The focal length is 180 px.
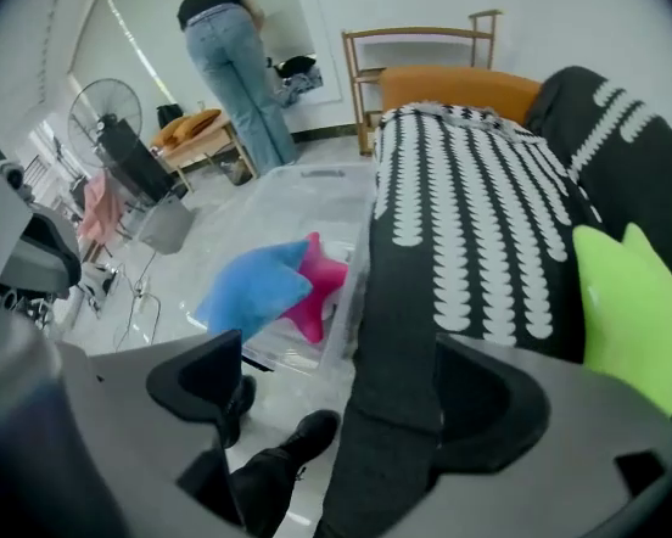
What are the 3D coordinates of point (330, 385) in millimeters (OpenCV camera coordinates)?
(-16, 373, 551)

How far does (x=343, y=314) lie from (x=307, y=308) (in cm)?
18.2

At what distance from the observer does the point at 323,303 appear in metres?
0.560

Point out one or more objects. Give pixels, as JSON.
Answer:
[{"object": "green pillow", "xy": [630, 312]}, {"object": "fan", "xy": [100, 111]}, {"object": "wooden rack", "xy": [421, 32]}]

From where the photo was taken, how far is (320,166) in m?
0.616

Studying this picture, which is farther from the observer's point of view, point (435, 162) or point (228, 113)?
point (228, 113)

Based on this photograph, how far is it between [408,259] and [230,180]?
4.871 feet

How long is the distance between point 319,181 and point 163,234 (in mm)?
1138

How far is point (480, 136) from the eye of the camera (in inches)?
13.54

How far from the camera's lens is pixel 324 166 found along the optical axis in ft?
2.004

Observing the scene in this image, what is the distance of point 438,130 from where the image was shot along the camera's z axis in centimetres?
37.9

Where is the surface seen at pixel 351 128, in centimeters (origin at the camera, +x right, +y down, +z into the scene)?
(12.1, -105.2, 115.3)

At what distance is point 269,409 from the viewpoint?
1.789ft

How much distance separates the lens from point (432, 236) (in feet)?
0.909

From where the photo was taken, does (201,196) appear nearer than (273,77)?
No

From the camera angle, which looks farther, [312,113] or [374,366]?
[312,113]

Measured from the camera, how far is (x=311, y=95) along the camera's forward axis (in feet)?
3.123

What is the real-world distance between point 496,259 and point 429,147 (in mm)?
309
